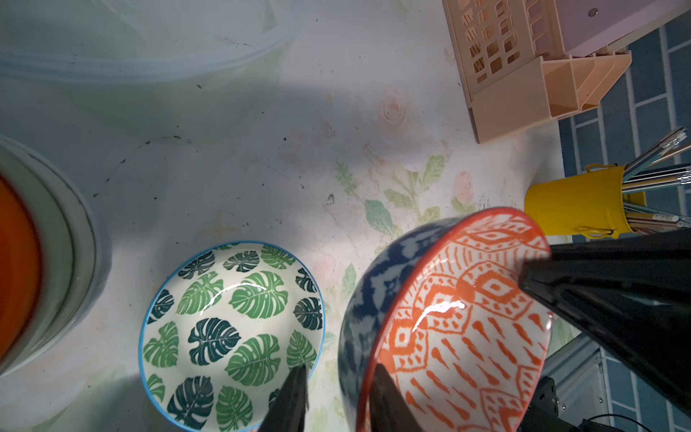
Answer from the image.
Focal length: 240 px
<question>The red-rimmed patterned bowl @ (x=442, y=318) closer than 130 mm to the fingertips?</question>
<answer>Yes</answer>
<question>What advance is still needed to bring the fingertips level with the blue-rimmed leaf-print bowl @ (x=234, y=326), in millimeters?</question>
<answer>90 mm</answer>
<question>Relative to the gripper, how far over to the left or right is the blue-rimmed leaf-print bowl @ (x=234, y=326), in millimeters?</question>
<answer>90 mm left</answer>
